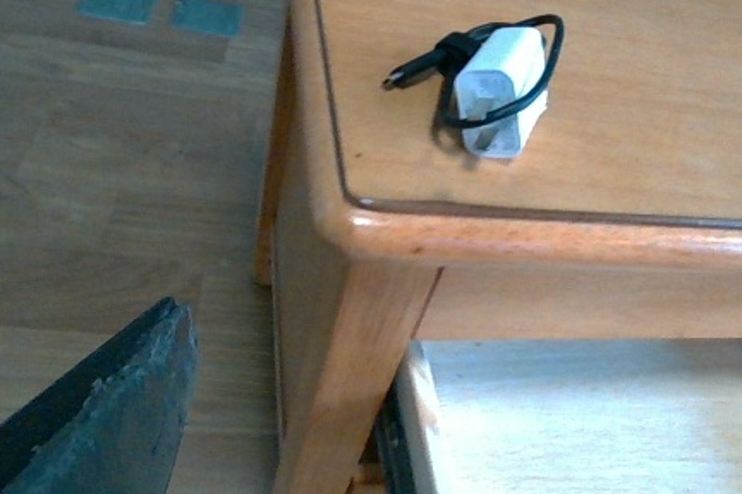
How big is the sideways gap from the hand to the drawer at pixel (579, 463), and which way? 10.0 centimeters to the right.
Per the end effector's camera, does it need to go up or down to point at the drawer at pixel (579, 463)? Down, toward the drawer at pixel (579, 463).
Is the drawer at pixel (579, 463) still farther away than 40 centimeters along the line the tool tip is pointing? Nope.
